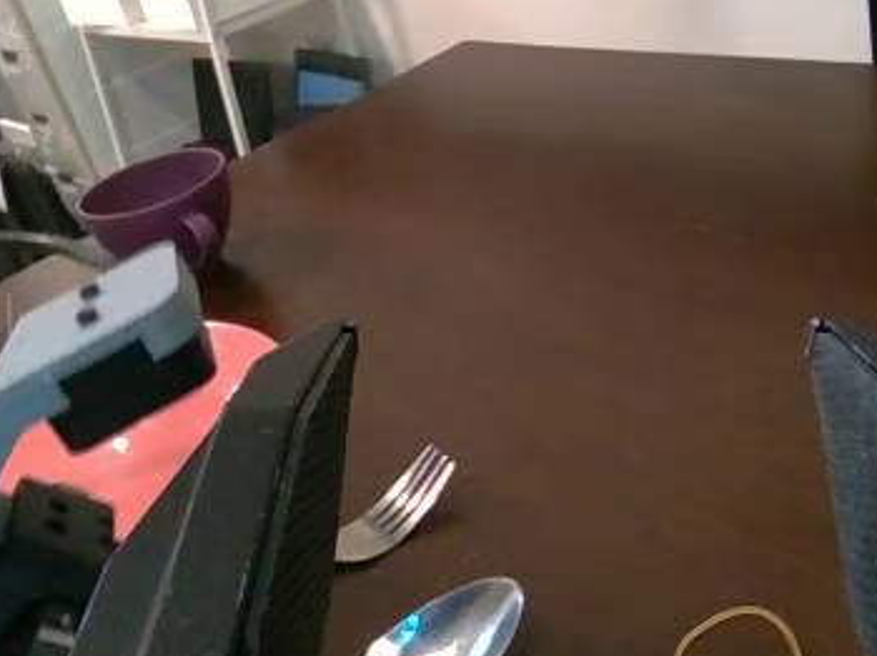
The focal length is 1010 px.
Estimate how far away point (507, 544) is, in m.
0.367
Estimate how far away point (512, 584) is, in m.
0.323
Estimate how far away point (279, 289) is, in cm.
61.1
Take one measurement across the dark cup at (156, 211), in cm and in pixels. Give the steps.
Actual size ≈ 9.4 cm
Opposite edges: (81, 211), (229, 211)
Size in the image = 229 - 81 = 148 px
